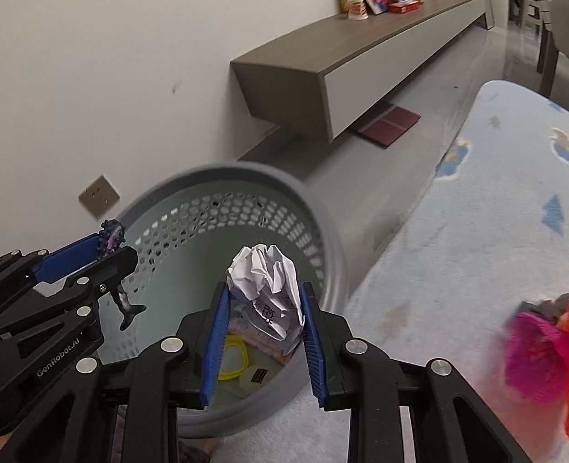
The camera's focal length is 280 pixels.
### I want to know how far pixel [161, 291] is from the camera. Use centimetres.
34.7 centimetres

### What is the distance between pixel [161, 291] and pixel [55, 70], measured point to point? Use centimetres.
54.0 centimetres

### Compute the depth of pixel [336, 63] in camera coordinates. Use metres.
0.551 metres

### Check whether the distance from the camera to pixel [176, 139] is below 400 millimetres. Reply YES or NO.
NO

